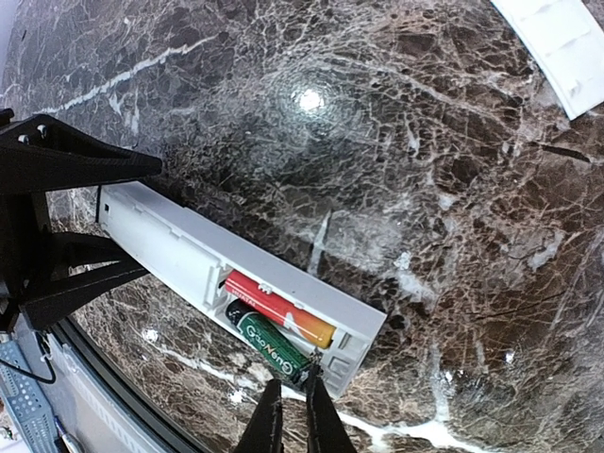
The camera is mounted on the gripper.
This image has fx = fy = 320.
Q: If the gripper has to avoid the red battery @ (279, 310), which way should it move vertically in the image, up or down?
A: Down
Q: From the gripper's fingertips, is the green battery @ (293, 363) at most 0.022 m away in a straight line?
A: Yes
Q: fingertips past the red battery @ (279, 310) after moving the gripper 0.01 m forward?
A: No
